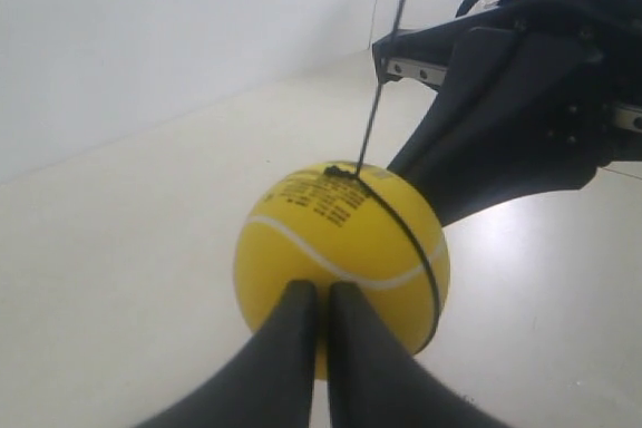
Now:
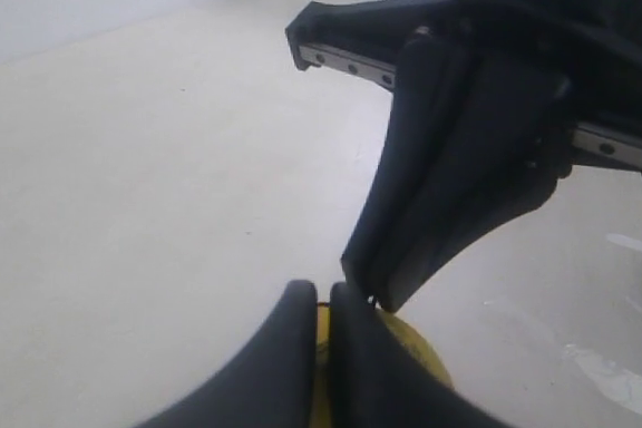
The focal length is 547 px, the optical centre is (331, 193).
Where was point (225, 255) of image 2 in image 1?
hidden
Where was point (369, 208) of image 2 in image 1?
moved
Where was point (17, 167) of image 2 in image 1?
[124, 237]
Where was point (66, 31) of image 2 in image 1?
[167, 108]
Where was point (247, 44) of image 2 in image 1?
[327, 112]
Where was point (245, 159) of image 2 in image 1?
hidden
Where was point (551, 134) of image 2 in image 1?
moved
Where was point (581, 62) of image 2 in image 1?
moved
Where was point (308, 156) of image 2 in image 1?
hidden
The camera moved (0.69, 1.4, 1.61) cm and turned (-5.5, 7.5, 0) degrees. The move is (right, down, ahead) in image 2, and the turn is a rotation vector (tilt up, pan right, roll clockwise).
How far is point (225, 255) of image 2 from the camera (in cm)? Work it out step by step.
In image 1: hidden, so can't triangulate
Estimated depth ~ 39.0 cm
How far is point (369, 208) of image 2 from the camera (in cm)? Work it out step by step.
In image 1: it moved, so can't triangulate
Estimated depth ~ 15.4 cm
